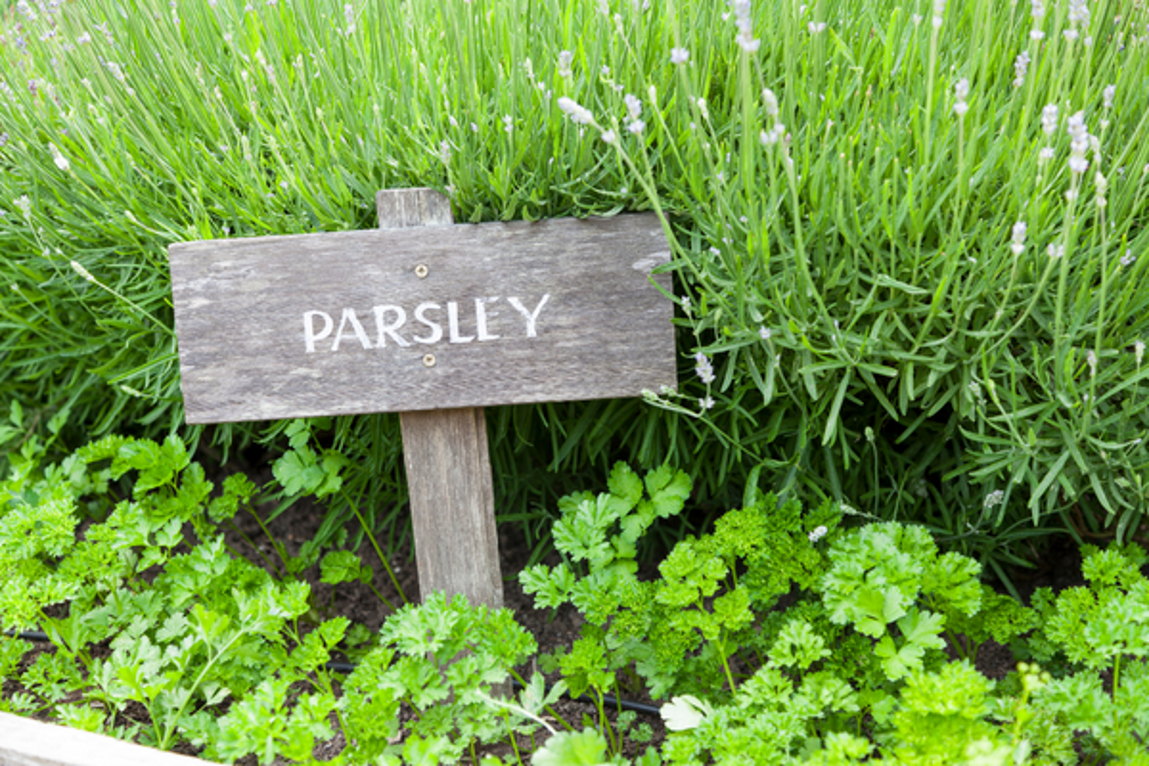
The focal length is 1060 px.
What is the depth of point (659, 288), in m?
0.598
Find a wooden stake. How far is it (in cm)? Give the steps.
Pixel: (445, 458)
Endpoints: (410, 190), (468, 600)
Span in pixels = sqrt((468 - 410)^2 + (600 - 190)^2) = 414 px
Actual span ≈ 25.0 cm
Depth = focal length * actual span / span in pixels = 1060 * 25.0 / 414 = 64.0 cm
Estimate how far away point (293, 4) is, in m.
0.734
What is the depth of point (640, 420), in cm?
70.1
